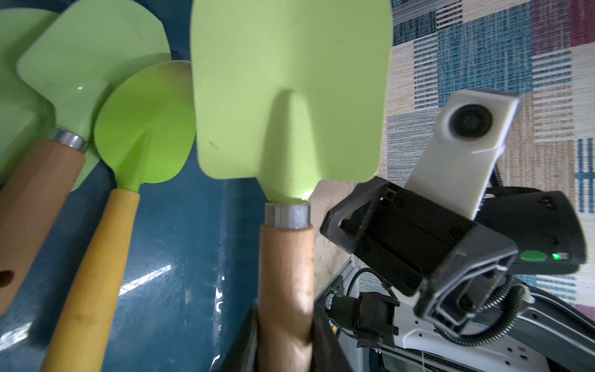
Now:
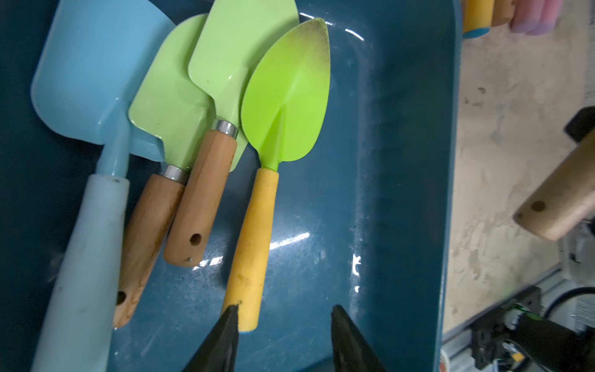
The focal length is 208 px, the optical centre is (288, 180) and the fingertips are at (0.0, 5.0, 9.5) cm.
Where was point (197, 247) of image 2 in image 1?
[5, 288]
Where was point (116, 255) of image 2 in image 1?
out of view
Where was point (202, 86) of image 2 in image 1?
[37, 88]
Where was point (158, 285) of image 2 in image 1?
out of view
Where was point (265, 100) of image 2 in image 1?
[127, 121]
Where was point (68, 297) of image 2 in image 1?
out of view
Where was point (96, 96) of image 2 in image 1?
out of view
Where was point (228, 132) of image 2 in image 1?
[73, 145]
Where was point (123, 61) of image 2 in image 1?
out of view
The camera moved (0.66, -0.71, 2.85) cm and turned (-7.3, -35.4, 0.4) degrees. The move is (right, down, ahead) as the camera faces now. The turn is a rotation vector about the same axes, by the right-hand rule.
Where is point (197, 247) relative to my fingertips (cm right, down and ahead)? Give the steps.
In image 1: (5, 288)
Lens distortion: small
Corrected for the turn = (5, 288) rotated by (7.3, 35.4, -0.4) degrees = (224, 224)
Shift in x = 224 - 197 = 27 px
Pixels from centre = 224 - 288 = -64 px
Depth = (focal length * move right - pixels from centre * move ahead) / shift = (208 * 0.66 - (-64) * 2.85) / 27 = (137.28 - (-182.4)) / 27 = 319.68 / 27 = 11.8 cm
Right of the camera ≈ -5.2 cm
Down from the camera ≈ 3.6 cm
From the fingertips = (right, down, depth) - fingertips = (-5.2, 3.6, 11.8) - (0.0, 5.0, 9.5) = (-5.2, -1.4, 2.3) cm
Between the fingers? no
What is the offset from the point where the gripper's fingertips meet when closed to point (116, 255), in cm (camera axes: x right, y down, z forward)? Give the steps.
In image 1: out of view, so can't triangulate
Depth ≈ 10.4 cm
Right of the camera ≈ -8.6 cm
Down from the camera ≈ 3.5 cm
From the fingertips = (right, down, depth) - fingertips = (-8.6, 3.5, 10.4) - (0.0, 5.0, 9.5) = (-8.6, -1.5, 0.9) cm
Between the fingers? no
